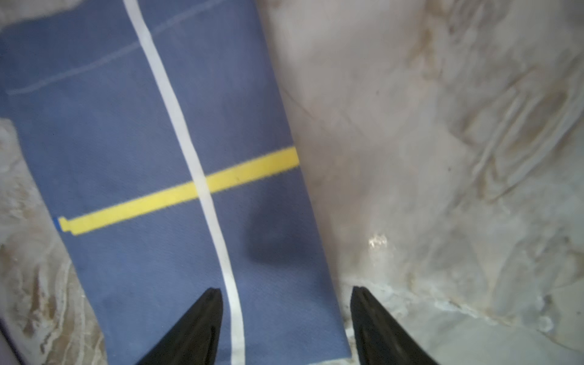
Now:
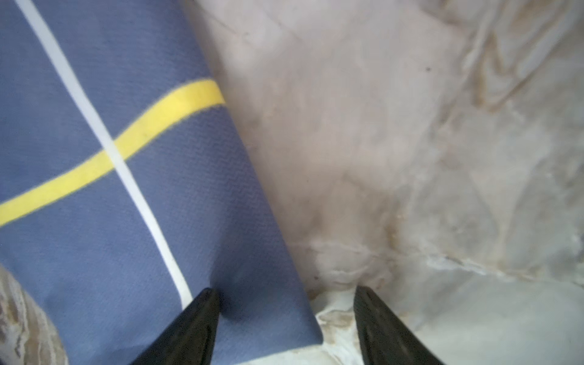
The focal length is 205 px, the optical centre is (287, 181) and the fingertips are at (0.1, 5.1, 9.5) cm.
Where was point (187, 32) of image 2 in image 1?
[282, 116]
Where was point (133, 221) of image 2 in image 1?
[202, 241]
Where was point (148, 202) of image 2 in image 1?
[222, 227]
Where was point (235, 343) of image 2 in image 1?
[281, 354]
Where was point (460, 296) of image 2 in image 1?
[457, 333]
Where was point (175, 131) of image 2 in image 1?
[264, 181]
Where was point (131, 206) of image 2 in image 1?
[204, 228]
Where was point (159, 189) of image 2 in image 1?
[236, 219]
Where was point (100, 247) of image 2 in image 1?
[166, 259]
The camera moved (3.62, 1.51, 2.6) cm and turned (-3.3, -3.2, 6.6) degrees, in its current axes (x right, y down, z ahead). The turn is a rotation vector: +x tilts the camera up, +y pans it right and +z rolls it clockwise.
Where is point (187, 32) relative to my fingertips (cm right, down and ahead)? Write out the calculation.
Match in image 1: (282, 116)
Lens distortion: small
Corrected for the turn = (282, 116) rotated by (3.3, 3.2, -6.6) degrees = (285, 103)
Disparity in x = 285 − 187 = 98 px
Pixels from centre = 285 − 287 = -2 px
Depth = (focal length × move right − pixels from centre × move ahead) / disparity = (205 × 3.62 − (-2) × 2.6) / 98 = (742.1 − (-5.2)) / 98 = 747.3 / 98 = 7.6 cm
Right of the camera ≈ -3.7 cm
Down from the camera ≈ -5.2 cm
From the fingertips = (right, down, depth) − fingertips = (-3.7, -5.2, 7.6) − (0.1, 5.1, 9.5) = (-3.8, -10.3, -1.9) cm
Is that point where the fingertips would close? no
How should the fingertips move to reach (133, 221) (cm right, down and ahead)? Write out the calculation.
Match in image 1: (202, 241)
Lens distortion: small
Corrected for the turn = (202, 241) rotated by (3.3, 3.2, -6.6) degrees = (223, 236)
Disparity in x = 223 − 133 = 90 px
Pixels from centre = 223 − 287 = -64 px
Depth = (focal length × move right − pixels from centre × move ahead) / disparity = (205 × 3.62 − (-64) × 2.6) / 90 = (742.1 − (-166.4)) / 90 = 908.5 / 90 = 10.1 cm
Right of the camera ≈ -7.6 cm
Down from the camera ≈ 1.8 cm
From the fingertips = (right, down, depth) − fingertips = (-7.6, 1.8, 10.1) − (0.1, 5.1, 9.5) = (-7.7, -3.3, 0.6) cm
Is that point where the fingertips would close? no
